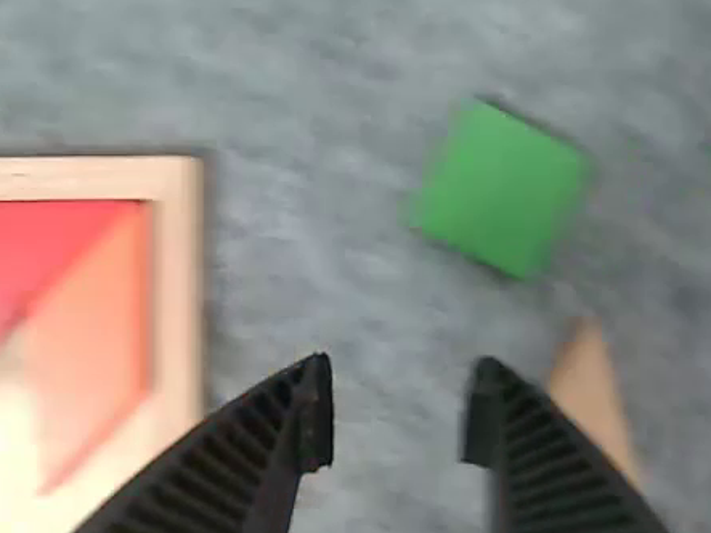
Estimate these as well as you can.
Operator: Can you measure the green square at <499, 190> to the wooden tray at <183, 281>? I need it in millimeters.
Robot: 83 mm.
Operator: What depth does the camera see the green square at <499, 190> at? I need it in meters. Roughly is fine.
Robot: 0.19 m.
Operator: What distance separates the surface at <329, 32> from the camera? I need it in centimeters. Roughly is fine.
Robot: 19 cm.
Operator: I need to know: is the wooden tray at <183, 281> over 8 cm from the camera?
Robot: Yes.
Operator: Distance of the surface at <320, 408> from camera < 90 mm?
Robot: No.
